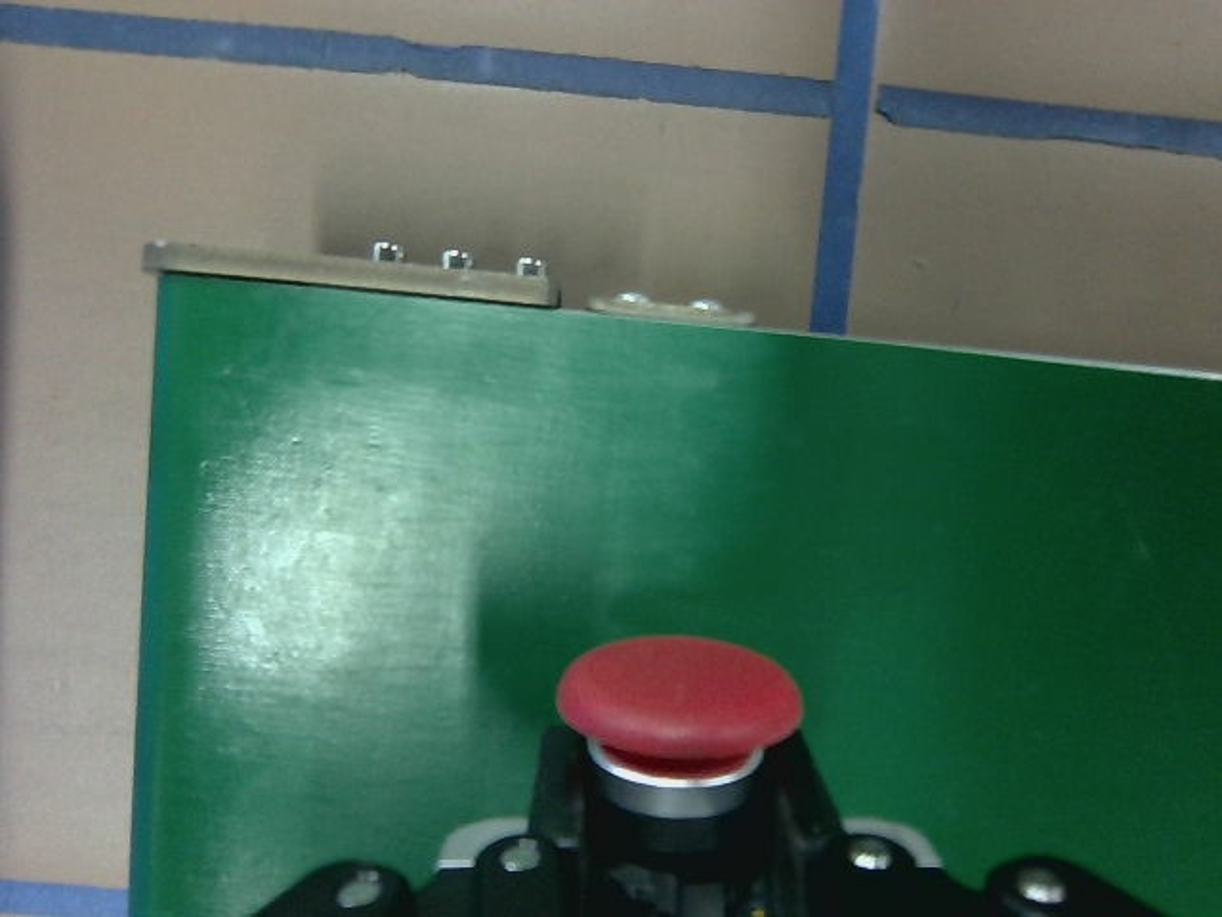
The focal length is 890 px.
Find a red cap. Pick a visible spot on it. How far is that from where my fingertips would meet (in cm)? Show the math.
Where the fingertips would meet: pixel (684, 779), depth ≈ 16.0 cm
Red cap: pixel (676, 705), depth ≈ 14.3 cm
Ahead = object depth − fingertip depth = 14.3 − 16.0 = -1.7 cm
Right of the fingertips ≈ -0.3 cm
Down from the fingertips ≈ -1.8 cm
Total distance = √(ahead² + right² + down²) = √((-1.7)² + (-0.3)² + (-1.8)²) = 2.5 cm
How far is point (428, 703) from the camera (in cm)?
17.9
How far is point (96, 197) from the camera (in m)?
0.237
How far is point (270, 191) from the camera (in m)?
0.237
